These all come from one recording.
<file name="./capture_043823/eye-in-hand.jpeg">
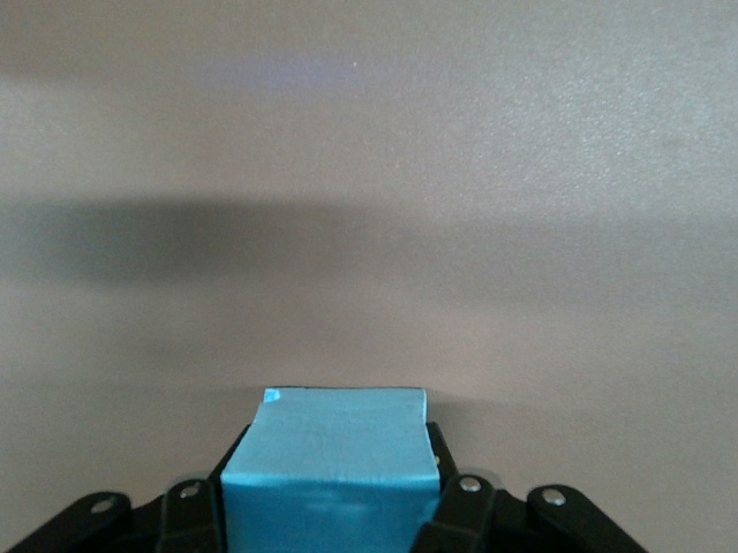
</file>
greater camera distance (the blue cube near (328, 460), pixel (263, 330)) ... Pixel (263, 330).
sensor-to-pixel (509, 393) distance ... 16.8 centimeters.
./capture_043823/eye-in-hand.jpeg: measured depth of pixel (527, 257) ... 15.7 centimeters.
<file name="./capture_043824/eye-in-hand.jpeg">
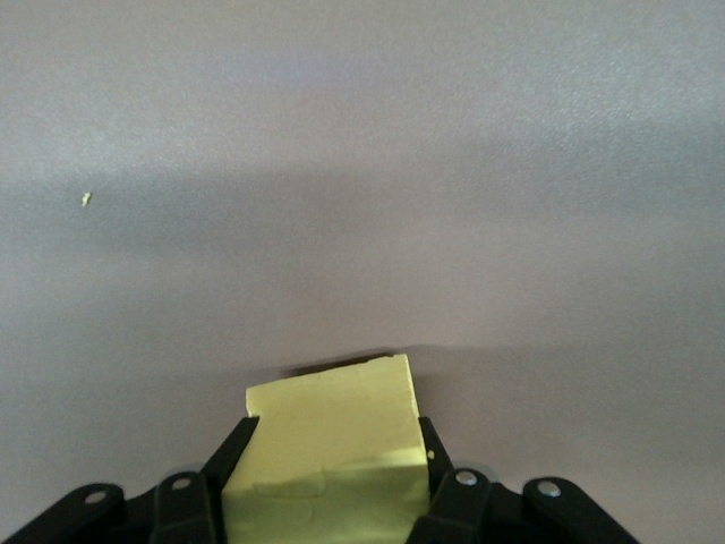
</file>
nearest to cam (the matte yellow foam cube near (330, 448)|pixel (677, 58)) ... The matte yellow foam cube near (330, 448).
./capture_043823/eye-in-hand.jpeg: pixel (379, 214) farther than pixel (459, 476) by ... 4.0 centimeters.
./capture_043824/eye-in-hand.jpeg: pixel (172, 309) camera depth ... 18.4 centimeters.
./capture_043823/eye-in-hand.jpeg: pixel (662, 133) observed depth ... 14.6 centimeters.
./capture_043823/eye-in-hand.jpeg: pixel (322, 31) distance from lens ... 14.5 centimeters.
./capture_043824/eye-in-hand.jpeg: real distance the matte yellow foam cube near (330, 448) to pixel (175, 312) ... 9.6 centimeters.
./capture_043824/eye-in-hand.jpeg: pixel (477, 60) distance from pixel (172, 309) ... 15.4 centimeters.
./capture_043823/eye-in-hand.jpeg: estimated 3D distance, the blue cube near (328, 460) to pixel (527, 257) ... 9.5 centimeters.
